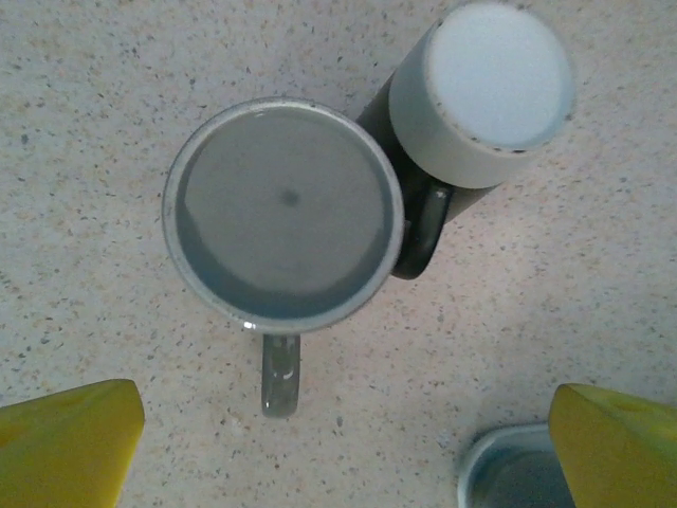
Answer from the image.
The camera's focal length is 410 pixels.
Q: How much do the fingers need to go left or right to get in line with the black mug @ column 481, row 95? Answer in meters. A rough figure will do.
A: right by 0.05 metres
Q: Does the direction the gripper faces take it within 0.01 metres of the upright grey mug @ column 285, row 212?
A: no
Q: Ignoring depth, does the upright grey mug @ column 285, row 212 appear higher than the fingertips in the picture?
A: yes
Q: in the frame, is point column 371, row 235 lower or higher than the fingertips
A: higher
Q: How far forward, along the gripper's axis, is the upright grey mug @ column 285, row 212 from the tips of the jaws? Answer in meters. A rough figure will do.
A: about 0.05 metres
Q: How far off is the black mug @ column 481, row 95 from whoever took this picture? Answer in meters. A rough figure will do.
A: about 0.16 metres
